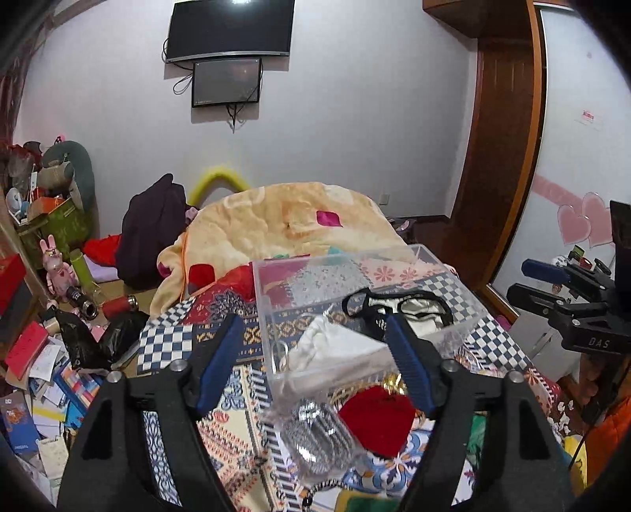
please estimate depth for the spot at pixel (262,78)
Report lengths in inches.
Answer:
44.9 inches
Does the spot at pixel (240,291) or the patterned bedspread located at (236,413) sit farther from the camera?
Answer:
the spot at pixel (240,291)
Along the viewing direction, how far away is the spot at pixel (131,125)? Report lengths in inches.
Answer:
38.5 inches
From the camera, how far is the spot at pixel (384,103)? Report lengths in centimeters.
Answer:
146.7 centimeters
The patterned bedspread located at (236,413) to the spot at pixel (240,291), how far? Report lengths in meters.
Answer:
0.276 meters
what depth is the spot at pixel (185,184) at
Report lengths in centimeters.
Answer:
132.3 centimeters
